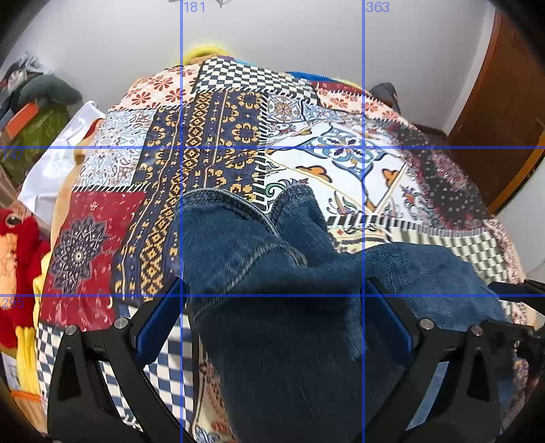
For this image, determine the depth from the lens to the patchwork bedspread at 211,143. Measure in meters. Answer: About 0.267 metres.
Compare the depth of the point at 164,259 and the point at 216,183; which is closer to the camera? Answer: That's the point at 164,259.
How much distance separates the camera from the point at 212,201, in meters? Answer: 0.123 metres from the camera.
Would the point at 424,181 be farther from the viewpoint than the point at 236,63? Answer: no
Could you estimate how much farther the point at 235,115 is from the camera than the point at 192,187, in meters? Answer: About 0.066 metres.
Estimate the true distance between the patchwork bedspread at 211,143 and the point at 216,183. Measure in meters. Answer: roughly 0.083 metres
